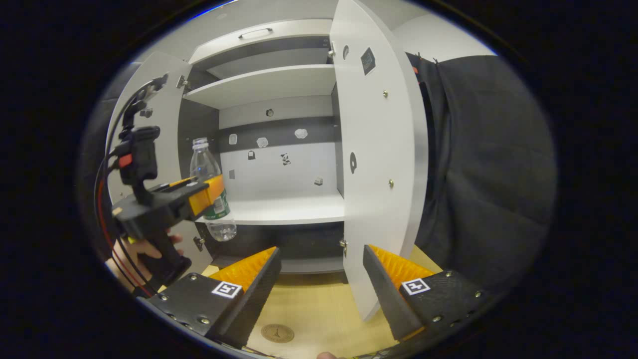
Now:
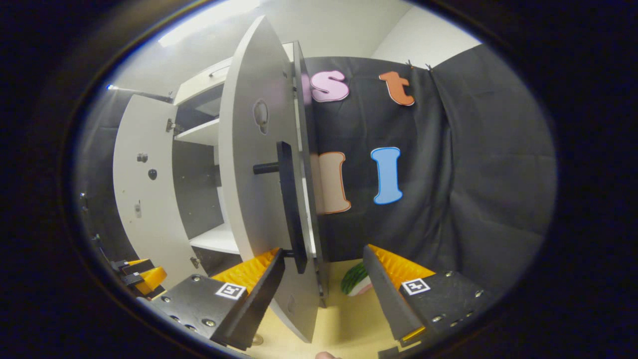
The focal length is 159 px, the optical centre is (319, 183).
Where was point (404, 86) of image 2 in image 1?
[416, 73]
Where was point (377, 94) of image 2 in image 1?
hidden
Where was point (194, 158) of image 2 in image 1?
[200, 119]
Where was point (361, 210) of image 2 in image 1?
hidden
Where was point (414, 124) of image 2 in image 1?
hidden
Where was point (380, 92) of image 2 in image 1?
hidden
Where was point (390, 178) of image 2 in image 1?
hidden
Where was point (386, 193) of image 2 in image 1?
hidden
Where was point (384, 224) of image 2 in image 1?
hidden
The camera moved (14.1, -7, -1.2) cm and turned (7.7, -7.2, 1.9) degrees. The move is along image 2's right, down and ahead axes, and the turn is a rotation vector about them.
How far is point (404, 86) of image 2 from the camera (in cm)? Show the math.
In image 1: (416, 73)
Lens distortion: too large to triangulate
Estimated depth ≈ 60.0 cm
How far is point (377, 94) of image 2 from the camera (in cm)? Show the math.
In image 1: hidden, so can't triangulate
Estimated depth ≈ 62.9 cm
